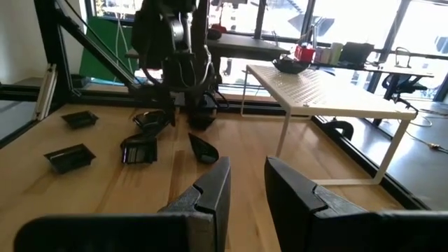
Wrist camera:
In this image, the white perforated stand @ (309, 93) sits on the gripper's right.
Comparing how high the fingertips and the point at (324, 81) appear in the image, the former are lower.
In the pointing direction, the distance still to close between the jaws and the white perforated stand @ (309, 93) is 0.32 m.
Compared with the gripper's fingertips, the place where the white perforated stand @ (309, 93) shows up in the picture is higher.
